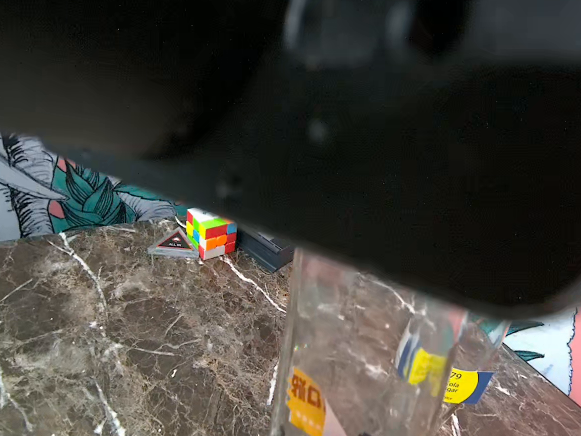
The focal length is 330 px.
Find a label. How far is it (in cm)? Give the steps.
Position in the image: (468, 384)
Edges: (447, 385), (484, 389)
Apparent span = sqrt((484 - 447)^2 + (389 - 385)^2) = 37 px
Actual span: about 3.3 cm
Distance = focal length * actual span / apparent span = 330 * 3.3 / 37 = 29.4 cm
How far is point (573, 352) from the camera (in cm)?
50.0
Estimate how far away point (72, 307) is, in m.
0.392
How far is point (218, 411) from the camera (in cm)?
34.3
